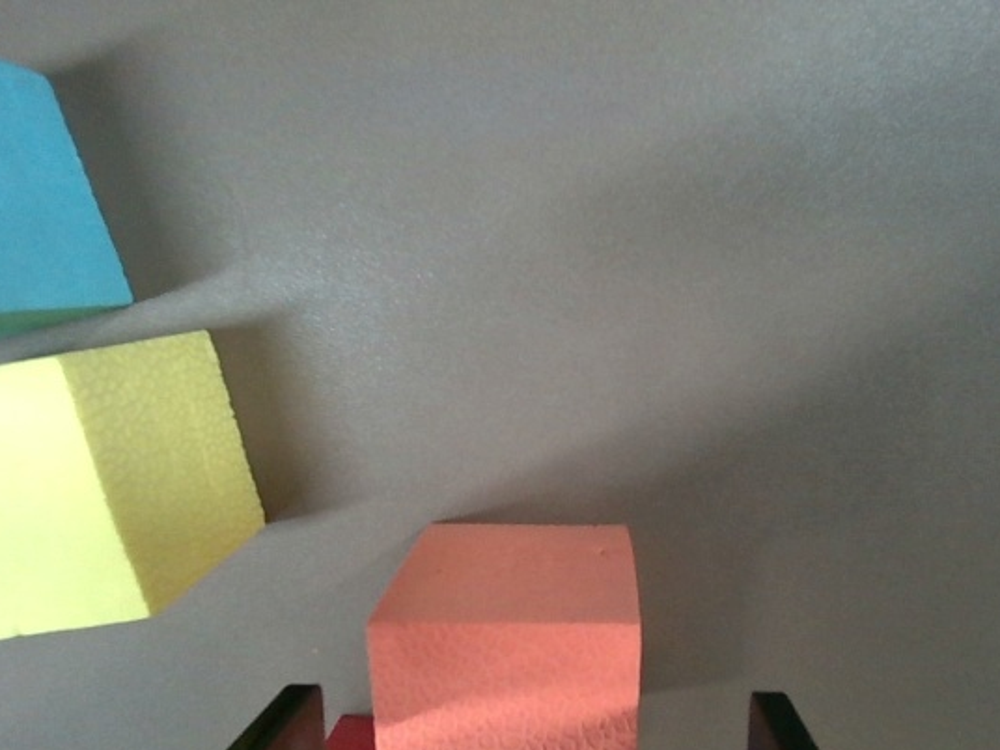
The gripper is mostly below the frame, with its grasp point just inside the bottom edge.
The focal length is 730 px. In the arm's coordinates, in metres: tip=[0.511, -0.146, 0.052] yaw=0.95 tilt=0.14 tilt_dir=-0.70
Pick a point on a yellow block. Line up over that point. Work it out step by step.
Yellow block: pixel (101, 486)
Spot straight below the gripper: (536, 729)
Error right in the picture ≈ -0.090 m
Error up in the picture ≈ 0.059 m
Picture right, in the arm's axes = (cos(yaw), sin(yaw)) = (cos(0.95), sin(0.95)) = (0.582, 0.813)
Picture up, in the arm's axes = (-sin(yaw), cos(yaw)) = (-0.813, 0.582)
Move = error right × picture right + error up × picture up = -0.090 × (0.582, 0.813) + 0.059 × (-0.813, 0.582) = (-0.100, -0.039) m
New position = tip + move = (0.511, -0.146) + (-0.100, -0.039) = (0.411, -0.185) m
Length of the move = √((-0.100)² + (-0.039)²) = 0.107 m
Lined up to begin with (within 0.02 m)? 0.107 ≥ 0.02, so no
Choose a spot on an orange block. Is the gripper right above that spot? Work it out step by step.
Orange block: pixel (508, 687)
Spot straight below the gripper: (536, 729)
Error right in the picture ≈ -0.006 m
Error up in the picture ≈ 0.012 m
Picture right, in the arm's axes = (cos(yaw), sin(yaw)) = (cos(0.95), sin(0.95)) = (0.582, 0.813)
Picture up, in the arm's axes = (-sin(yaw), cos(yaw)) = (-0.813, 0.582)
Move = error right × picture right + error up × picture up = -0.006 × (0.582, 0.813) + 0.012 × (-0.813, 0.582) = (-0.013, 0.002) m
New position = tip + move = (0.511, -0.146) + (-0.013, 0.002) = (0.498, -0.144) m
Length of the move = √((-0.013)² + 0.002²) = 0.013 m
Lined up (within 0.02 m)? 0.013 < 0.02, so yes
